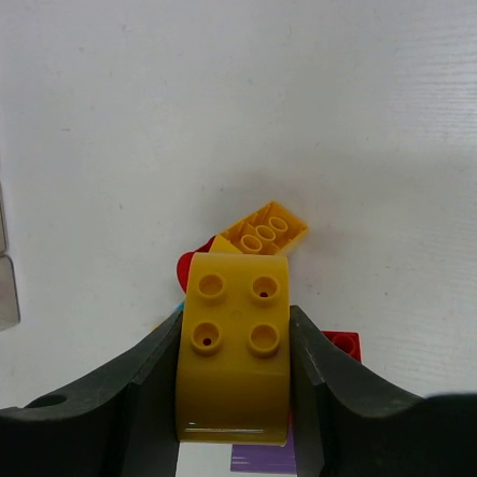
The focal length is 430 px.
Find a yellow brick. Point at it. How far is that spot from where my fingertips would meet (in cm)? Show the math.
Where the fingertips would meet: pixel (238, 316), depth ~ 14.9 cm
Yellow brick: pixel (235, 345), depth ~ 12.1 cm
Forward = object depth - fingertip depth = 12.1 - 14.9 = -2.8 cm
Right of the fingertips ~ 0.0 cm
Down from the fingertips ~ 0.4 cm
Total distance = sqrt(forward**2 + right**2 + down**2) = sqrt((-2.8)**2 + 0.0**2 + 0.4**2) = 2.8 cm
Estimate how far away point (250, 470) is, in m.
0.172
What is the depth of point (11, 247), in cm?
42.0
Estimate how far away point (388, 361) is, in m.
0.280
